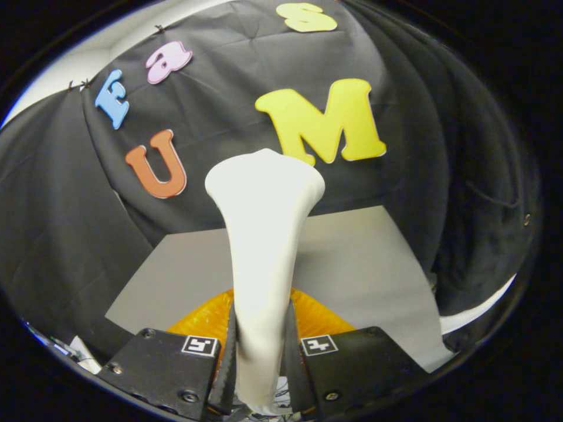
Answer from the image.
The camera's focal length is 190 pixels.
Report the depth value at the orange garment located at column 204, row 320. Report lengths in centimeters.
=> The depth is 8.0 centimeters.
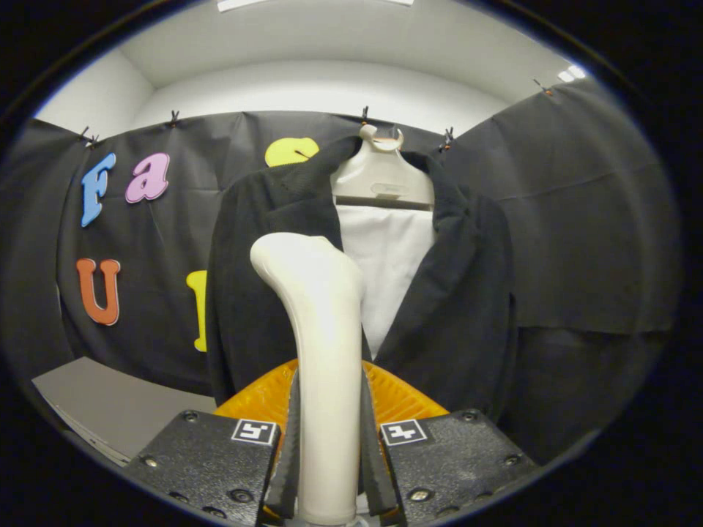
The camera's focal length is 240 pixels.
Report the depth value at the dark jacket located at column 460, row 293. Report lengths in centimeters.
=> The depth is 23.8 centimeters.
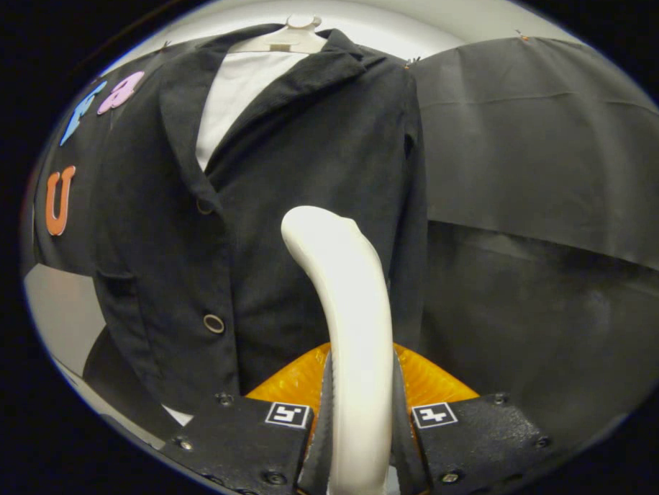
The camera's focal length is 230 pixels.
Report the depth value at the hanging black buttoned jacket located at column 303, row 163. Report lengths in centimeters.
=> The depth is 20.0 centimeters.
